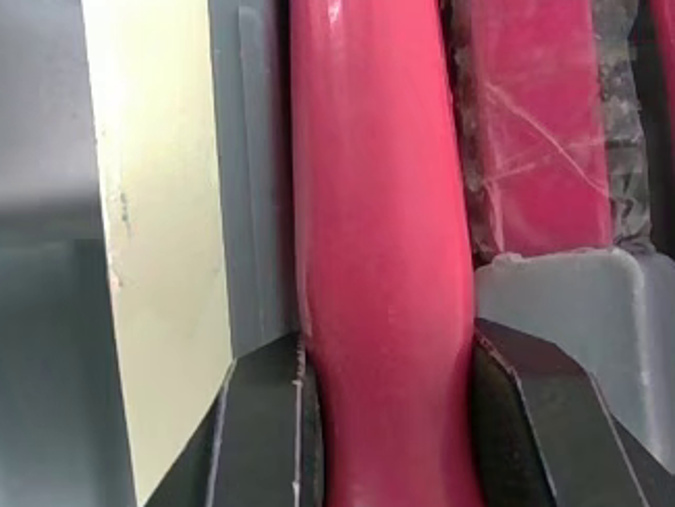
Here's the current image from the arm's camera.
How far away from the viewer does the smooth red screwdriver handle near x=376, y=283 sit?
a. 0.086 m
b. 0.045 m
a
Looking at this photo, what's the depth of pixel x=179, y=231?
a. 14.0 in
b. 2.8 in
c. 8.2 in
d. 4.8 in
d
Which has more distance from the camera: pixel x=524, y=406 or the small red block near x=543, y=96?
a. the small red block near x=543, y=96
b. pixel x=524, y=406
a
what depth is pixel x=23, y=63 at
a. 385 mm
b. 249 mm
b
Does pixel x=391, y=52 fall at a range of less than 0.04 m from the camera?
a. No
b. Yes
a
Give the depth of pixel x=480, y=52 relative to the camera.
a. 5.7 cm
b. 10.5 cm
b
